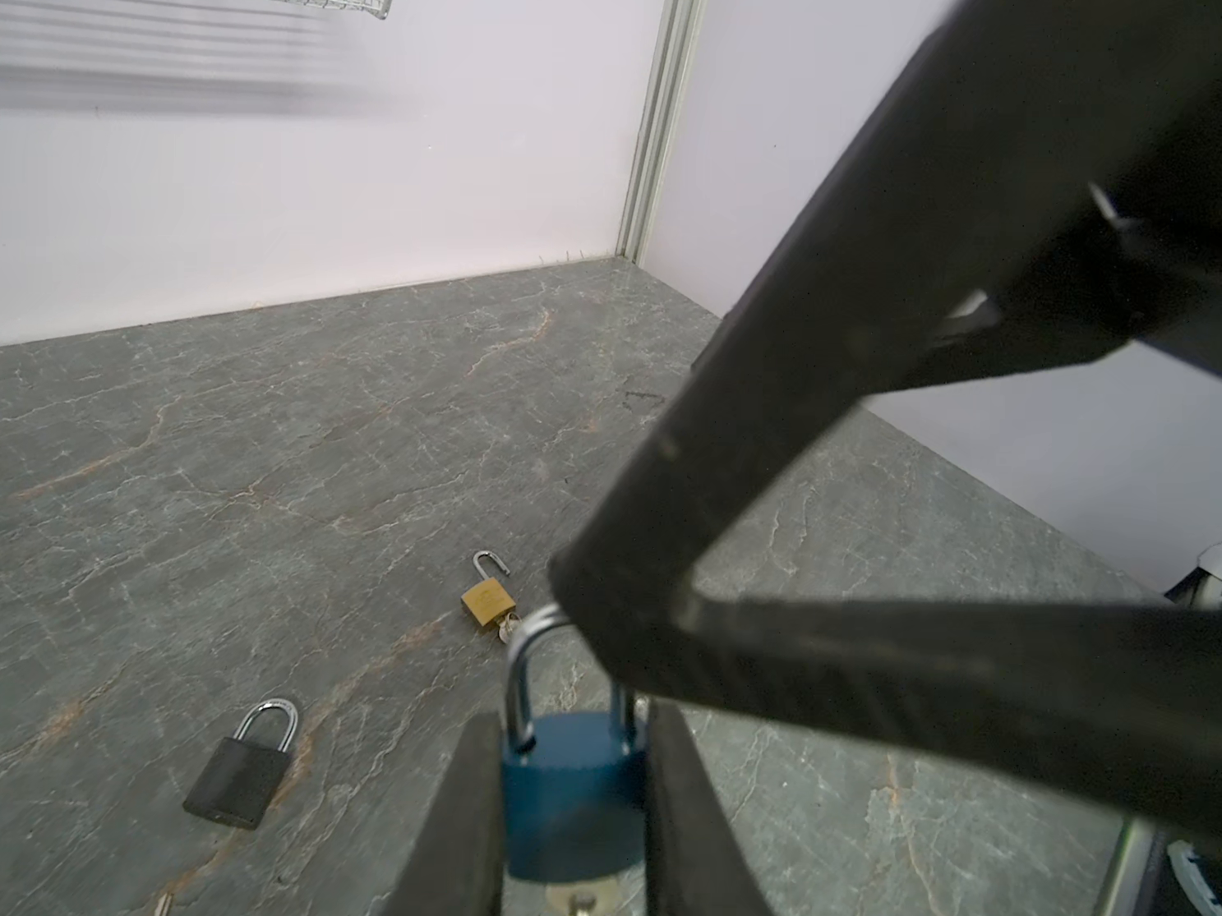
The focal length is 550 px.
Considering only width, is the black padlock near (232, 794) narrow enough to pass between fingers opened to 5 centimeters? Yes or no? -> yes
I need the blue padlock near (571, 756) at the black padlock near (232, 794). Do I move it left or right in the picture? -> left
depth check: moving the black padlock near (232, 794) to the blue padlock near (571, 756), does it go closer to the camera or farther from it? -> closer
